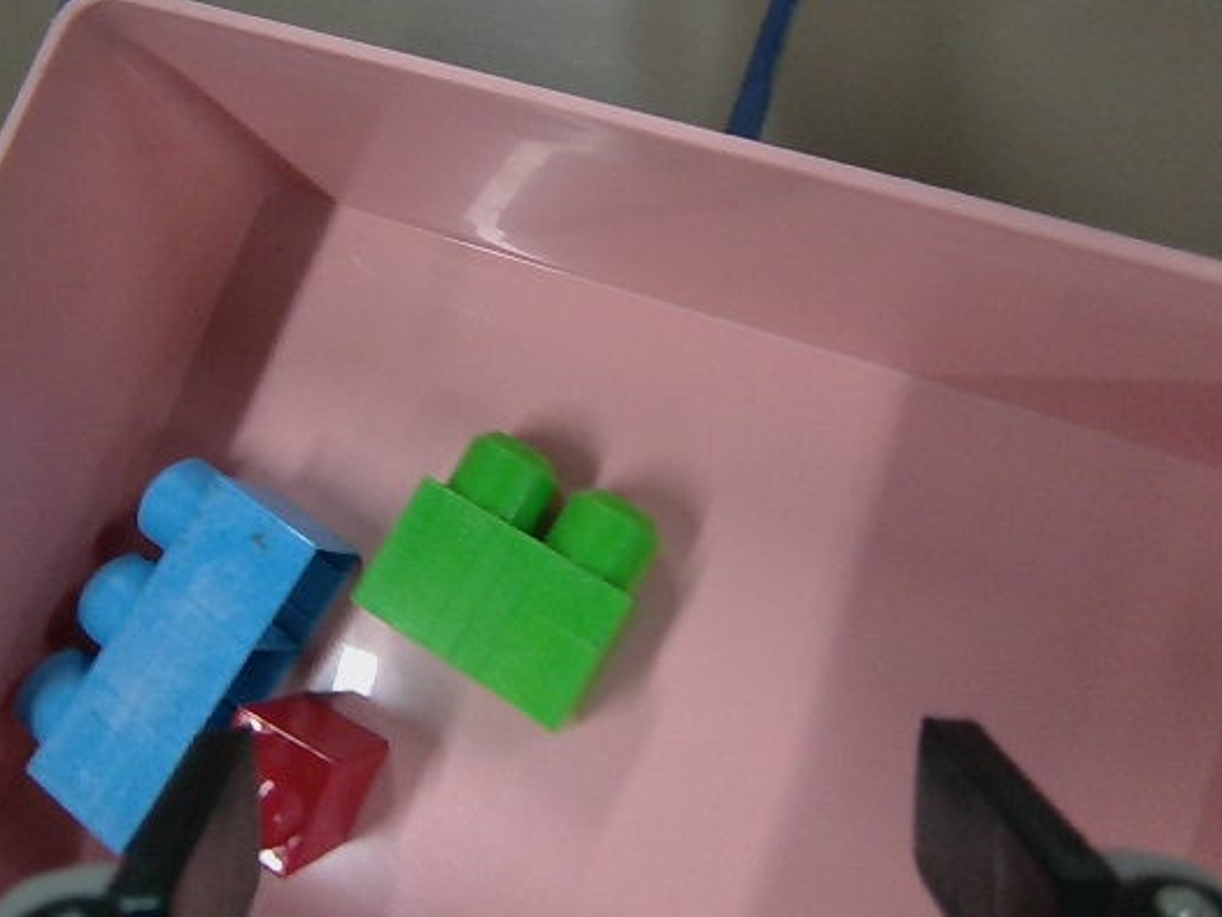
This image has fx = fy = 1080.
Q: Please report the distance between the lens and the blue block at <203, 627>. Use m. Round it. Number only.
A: 0.29
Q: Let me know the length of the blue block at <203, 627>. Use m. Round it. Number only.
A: 0.10
